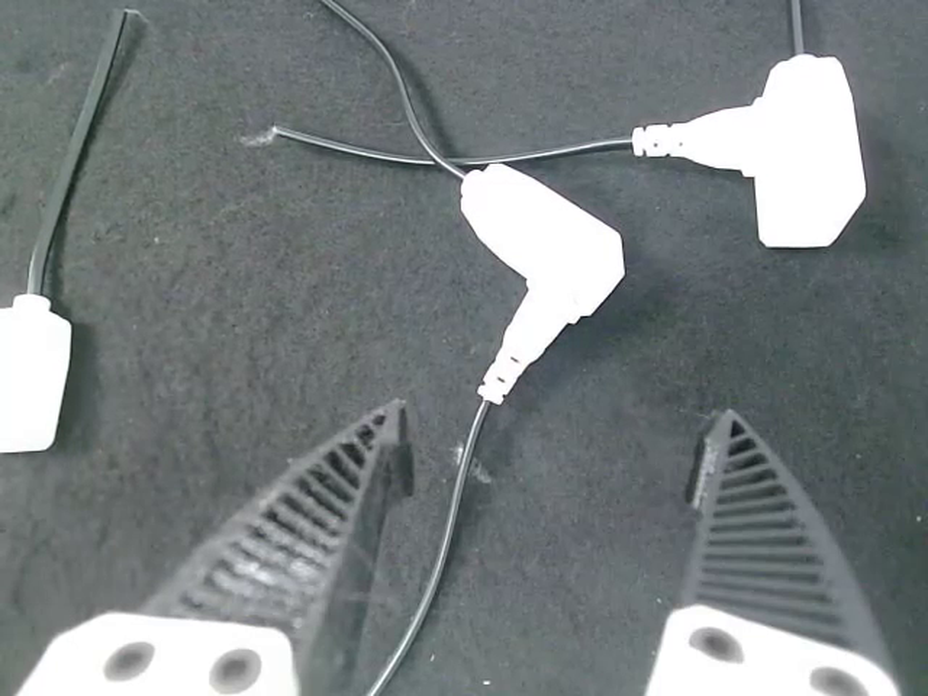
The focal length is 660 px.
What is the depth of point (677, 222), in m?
0.21
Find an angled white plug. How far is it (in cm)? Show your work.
Pixel: (793, 141)
Edge pixels: (738, 108), (802, 247)
Span in the image = √((802 - 738)² + (247 - 108)²) = 153 px
Physical span ≈ 4.5 cm
Depth = focal length × physical span / span in the image = 660 × 4.5 / 153 = 19.4 cm
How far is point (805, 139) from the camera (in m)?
0.18
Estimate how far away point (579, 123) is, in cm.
22.9
